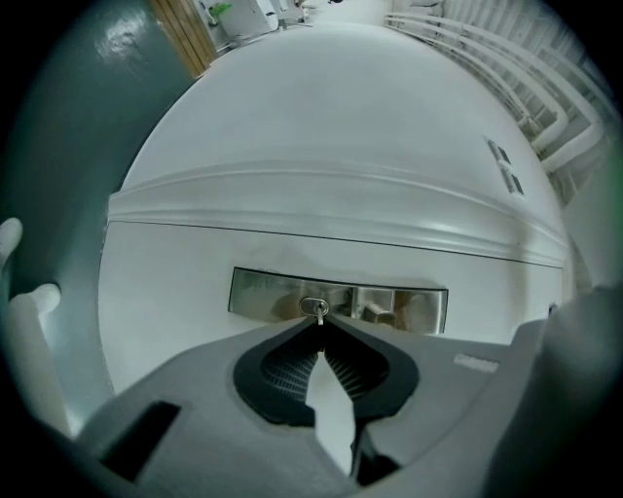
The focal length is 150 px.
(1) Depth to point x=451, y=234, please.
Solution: ~6.9 inches.
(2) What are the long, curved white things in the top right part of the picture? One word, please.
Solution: Pipes
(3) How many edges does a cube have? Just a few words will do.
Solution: Twelve edges
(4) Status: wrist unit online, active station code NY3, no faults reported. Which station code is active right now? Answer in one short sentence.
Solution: The active station code is NY3.
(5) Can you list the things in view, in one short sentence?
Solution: I can see a grey and black gripper, a large white surface, a shiny metal strip, white pipes, some wooden slats, a dark greenish floor and white footwear.
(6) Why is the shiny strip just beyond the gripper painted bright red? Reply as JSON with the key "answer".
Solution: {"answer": "The strip isn't red; it is a silvery, reflective metal colour."}
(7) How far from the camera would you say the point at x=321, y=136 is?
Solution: ~8.9 inches.
